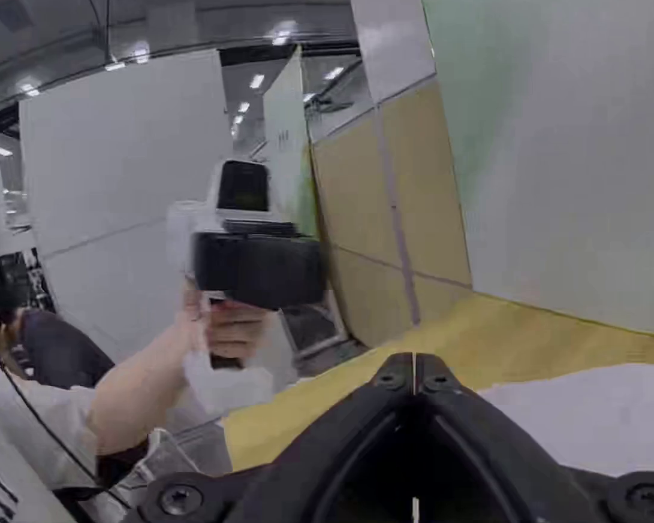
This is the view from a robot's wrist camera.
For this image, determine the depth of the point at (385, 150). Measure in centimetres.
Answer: 124.2 centimetres.
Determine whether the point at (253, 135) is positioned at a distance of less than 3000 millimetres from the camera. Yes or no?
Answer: No.
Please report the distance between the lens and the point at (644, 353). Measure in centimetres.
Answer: 42.9 centimetres.
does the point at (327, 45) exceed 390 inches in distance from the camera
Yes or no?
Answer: No.
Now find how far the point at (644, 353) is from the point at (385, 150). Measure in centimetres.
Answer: 108.8 centimetres.
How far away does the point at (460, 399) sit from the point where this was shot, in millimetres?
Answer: 79 millimetres.
